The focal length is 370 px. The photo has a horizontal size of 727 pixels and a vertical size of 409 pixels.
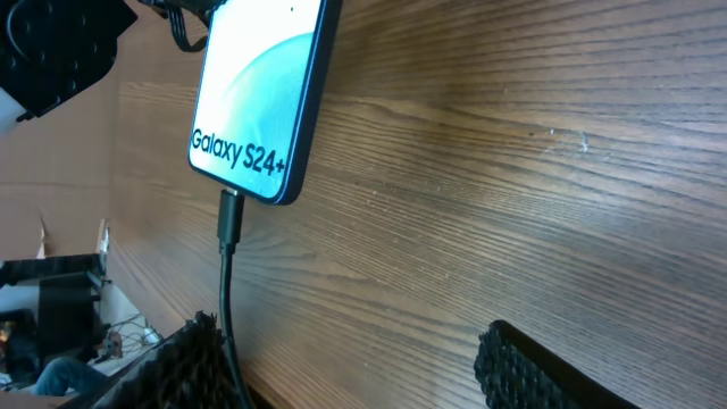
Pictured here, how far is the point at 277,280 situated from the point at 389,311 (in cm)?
15.6

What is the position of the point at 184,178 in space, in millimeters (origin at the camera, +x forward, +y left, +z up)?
(568, 272, 37)

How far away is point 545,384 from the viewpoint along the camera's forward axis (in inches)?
2.61

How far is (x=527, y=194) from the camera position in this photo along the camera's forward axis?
0.253 m

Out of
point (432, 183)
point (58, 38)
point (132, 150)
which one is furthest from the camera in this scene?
point (132, 150)

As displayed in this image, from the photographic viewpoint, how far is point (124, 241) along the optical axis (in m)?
0.732

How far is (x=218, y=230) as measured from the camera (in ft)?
0.490

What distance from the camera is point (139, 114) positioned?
68.5cm

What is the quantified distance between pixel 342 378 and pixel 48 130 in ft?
2.365

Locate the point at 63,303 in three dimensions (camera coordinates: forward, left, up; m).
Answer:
(2.903, 2.368, -0.808)

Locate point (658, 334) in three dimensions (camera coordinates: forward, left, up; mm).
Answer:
(209, -171, -76)

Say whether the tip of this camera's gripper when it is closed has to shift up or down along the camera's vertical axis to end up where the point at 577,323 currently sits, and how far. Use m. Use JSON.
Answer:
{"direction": "down", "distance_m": 0.043}

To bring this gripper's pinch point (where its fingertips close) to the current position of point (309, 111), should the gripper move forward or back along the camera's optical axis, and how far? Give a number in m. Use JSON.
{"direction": "forward", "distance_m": 0.023}

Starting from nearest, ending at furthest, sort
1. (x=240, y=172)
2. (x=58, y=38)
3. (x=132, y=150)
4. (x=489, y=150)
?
(x=240, y=172) → (x=58, y=38) → (x=489, y=150) → (x=132, y=150)

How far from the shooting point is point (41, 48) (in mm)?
181

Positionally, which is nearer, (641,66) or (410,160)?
(641,66)

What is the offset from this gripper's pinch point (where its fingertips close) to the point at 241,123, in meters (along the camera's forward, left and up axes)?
(0.042, 0.044, 0.064)

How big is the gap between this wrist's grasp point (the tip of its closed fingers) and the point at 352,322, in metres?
0.271

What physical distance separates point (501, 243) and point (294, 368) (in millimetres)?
273

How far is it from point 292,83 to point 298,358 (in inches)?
14.09

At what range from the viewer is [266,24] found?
0.130m

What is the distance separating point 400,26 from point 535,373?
30.9 cm

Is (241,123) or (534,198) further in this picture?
(534,198)

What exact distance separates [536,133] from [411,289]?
0.511 ft

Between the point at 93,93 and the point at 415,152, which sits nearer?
the point at 415,152

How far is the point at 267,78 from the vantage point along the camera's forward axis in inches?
5.03

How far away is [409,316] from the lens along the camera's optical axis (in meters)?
0.314
